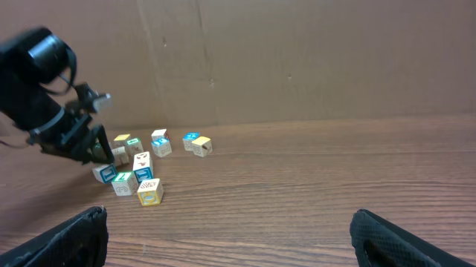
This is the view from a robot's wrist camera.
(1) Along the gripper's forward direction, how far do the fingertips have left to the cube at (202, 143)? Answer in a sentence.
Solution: That'd be 374 millimetres.
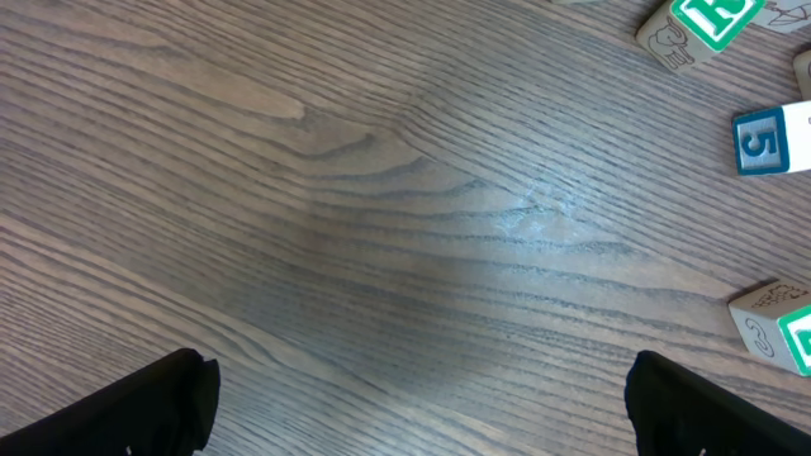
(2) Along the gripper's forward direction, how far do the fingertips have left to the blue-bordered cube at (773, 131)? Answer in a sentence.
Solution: That'd be 114 millimetres.
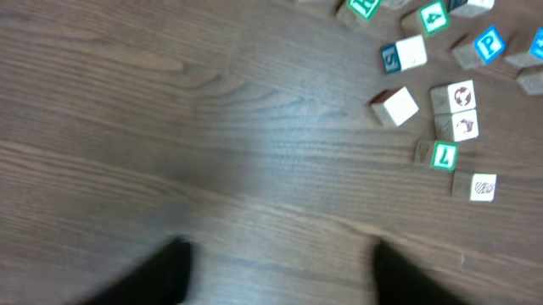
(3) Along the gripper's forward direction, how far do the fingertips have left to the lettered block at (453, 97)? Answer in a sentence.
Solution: That'd be 225 millimetres.
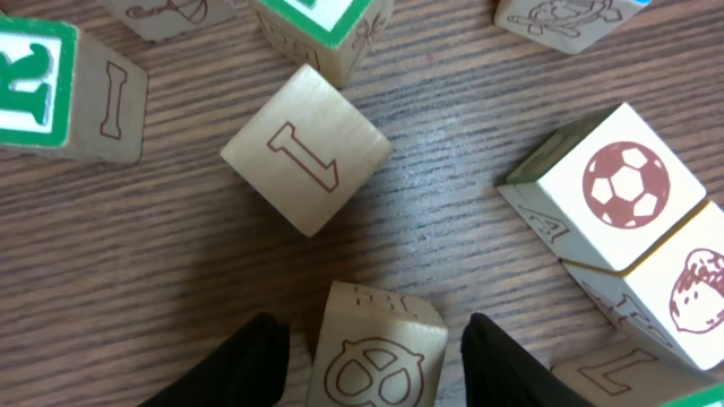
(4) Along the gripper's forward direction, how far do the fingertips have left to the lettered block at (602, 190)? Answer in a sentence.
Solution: That'd be 10 millimetres.
